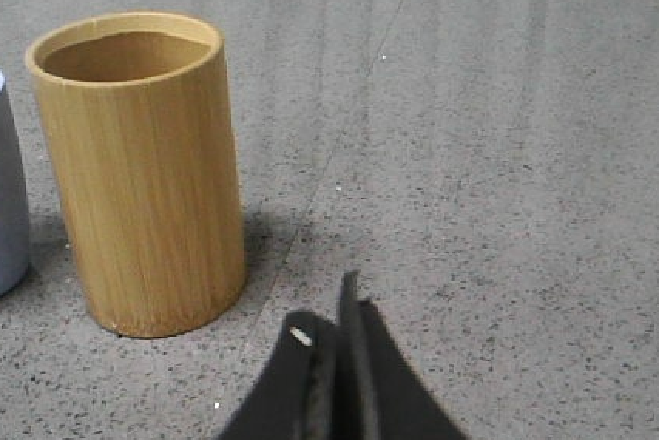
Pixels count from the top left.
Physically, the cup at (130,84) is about 15.0 cm in length.
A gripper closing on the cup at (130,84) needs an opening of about 7.5 cm.
